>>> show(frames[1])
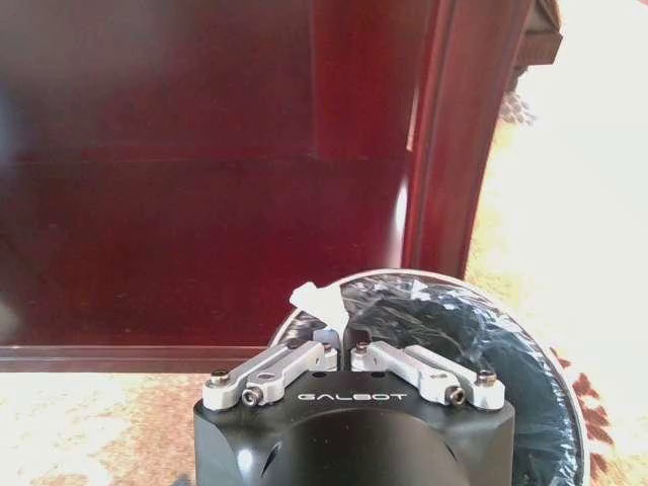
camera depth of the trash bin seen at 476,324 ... 34.7 centimetres
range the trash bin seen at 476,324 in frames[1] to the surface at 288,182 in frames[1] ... 52.0 centimetres
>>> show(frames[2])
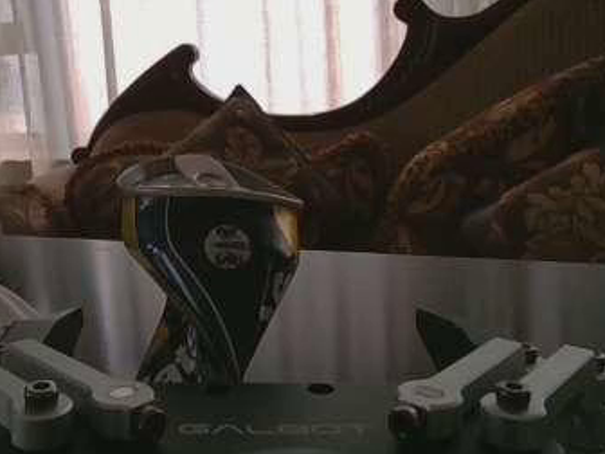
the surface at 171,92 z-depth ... 171.8 centimetres
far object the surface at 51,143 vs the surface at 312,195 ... the surface at 51,143
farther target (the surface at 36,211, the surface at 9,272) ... the surface at 36,211
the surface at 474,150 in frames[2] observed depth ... 133.4 centimetres
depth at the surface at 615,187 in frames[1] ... 88.0 centimetres
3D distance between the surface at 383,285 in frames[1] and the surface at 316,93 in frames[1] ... 49.8 centimetres
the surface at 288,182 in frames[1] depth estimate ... 78.6 centimetres
